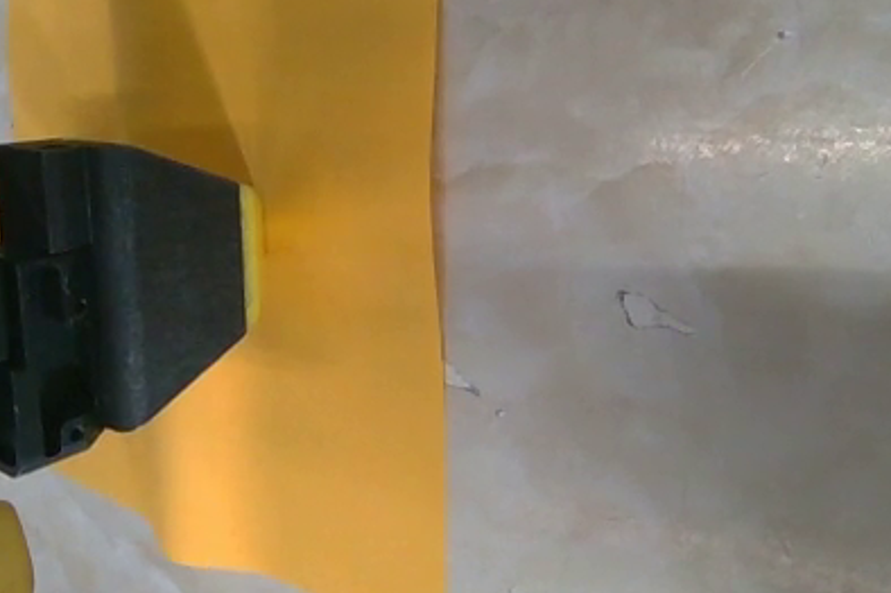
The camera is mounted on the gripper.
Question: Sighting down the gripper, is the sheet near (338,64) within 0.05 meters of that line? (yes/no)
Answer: yes

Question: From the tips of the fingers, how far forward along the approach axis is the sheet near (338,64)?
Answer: Still 14.5 centimeters.

